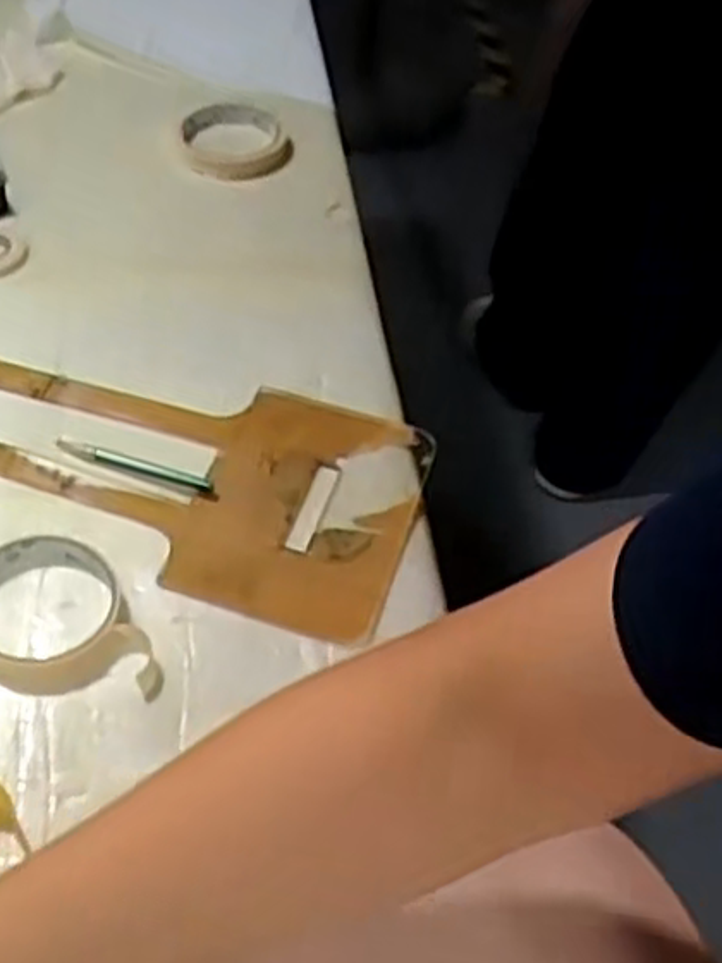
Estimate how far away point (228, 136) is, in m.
0.884
